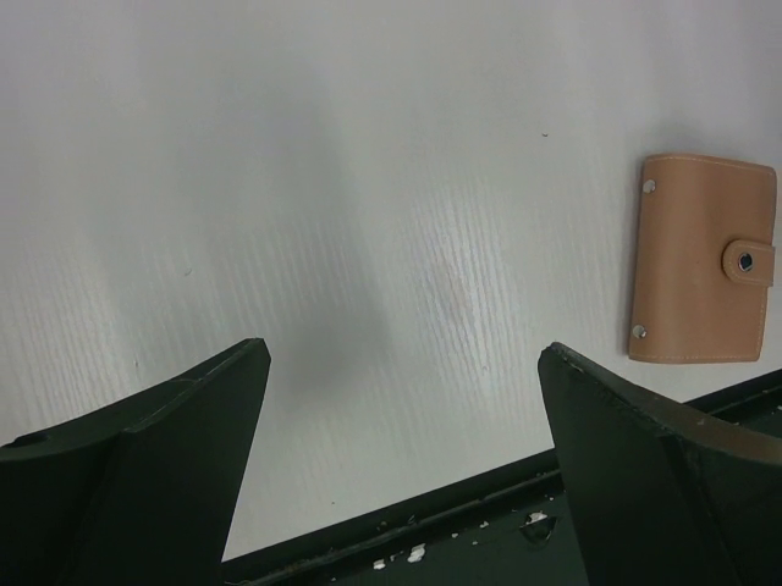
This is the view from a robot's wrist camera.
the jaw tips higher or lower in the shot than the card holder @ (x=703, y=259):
lower
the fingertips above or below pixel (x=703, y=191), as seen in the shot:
below
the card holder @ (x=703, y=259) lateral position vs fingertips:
right by 152mm
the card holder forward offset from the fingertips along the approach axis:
86mm
